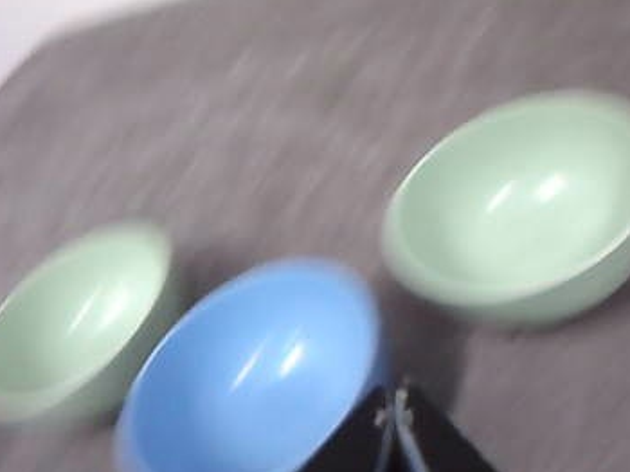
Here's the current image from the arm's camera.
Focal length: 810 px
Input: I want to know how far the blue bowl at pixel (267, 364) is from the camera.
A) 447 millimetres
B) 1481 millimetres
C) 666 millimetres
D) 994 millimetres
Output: A
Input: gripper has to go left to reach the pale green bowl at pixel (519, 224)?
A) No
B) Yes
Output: A
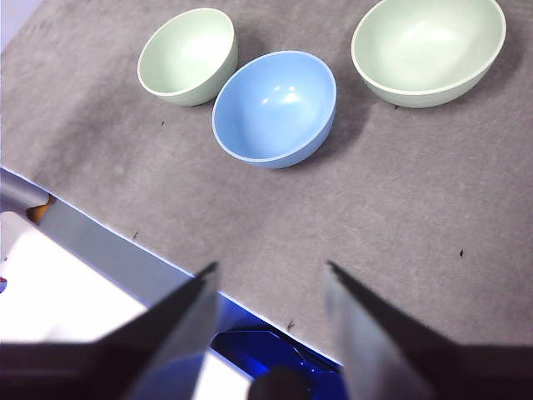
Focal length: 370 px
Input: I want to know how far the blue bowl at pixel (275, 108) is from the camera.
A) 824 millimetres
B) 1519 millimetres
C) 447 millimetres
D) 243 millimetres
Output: C
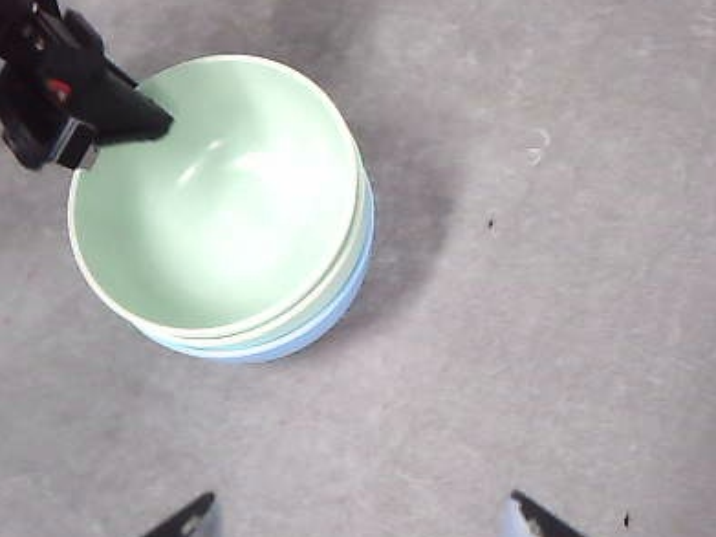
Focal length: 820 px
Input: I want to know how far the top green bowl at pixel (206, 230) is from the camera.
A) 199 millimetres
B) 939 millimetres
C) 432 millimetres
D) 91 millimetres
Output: C
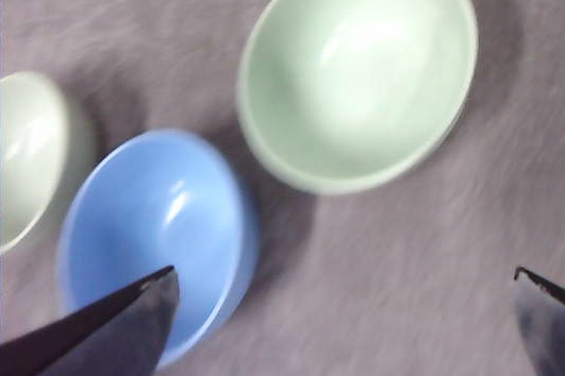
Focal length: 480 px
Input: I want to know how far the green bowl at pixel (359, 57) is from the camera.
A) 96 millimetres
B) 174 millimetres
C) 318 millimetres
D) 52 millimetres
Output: C
